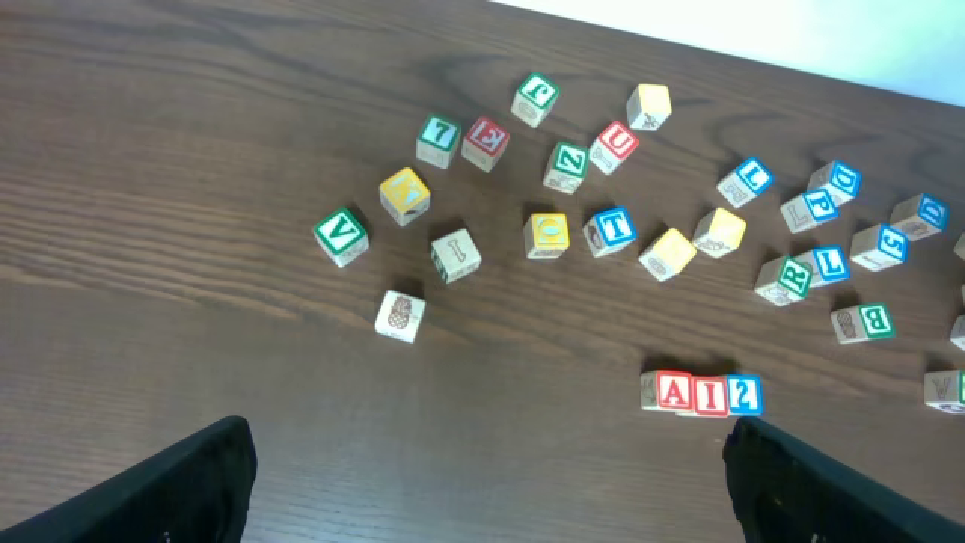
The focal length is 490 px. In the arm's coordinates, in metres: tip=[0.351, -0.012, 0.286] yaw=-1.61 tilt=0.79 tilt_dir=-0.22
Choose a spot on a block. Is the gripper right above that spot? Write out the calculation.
Block: at (457, 258)
Going straight down, the gripper lands at: (414, 436)
Offset right in the image ≈ 0.025 m
Offset up in the image ≈ 0.131 m
Image right, in the arm's axes = (cos(yaw), sin(yaw)) = (cos(-1.61), sin(-1.61)) = (-0.039, -0.999)
Image up, in the arm's axes = (-sin(yaw), cos(yaw)) = (0.999, -0.039)
Move = offset right × image right + offset up × image up = 0.025 × (-0.039, -0.999) + 0.131 × (0.999, -0.039) = (0.130, -0.030) m
Target = tip + move = (0.351, -0.012) + (0.130, -0.030) = (0.481, -0.042) m
Length of the move = √(0.130² + (-0.030)²) = 0.133 m
Lined up (within 0.02 m)? 0.133 ≥ 0.02, so no
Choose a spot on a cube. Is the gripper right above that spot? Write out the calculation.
Cube: at (614, 144)
Going straight down, the gripper lands at: (414, 436)
Offset right in the image ≈ 0.160 m
Offset up in the image ≈ 0.247 m
Image right, in the arm's axes = (cos(yaw), sin(yaw)) = (cos(-1.61), sin(-1.61)) = (-0.039, -0.999)
Image up, in the arm's axes = (-sin(yaw), cos(yaw)) = (0.999, -0.039)
Move = offset right × image right + offset up × image up = 0.160 × (-0.039, -0.999) + 0.247 × (0.999, -0.039) = (0.241, -0.169) m
Target = tip + move = (0.351, -0.012) + (0.241, -0.169) = (0.592, -0.181) m
Length of the move = √(0.241² + (-0.169)²) = 0.294 m
Lined up (within 0.02 m)? 0.294 ≥ 0.02, so no
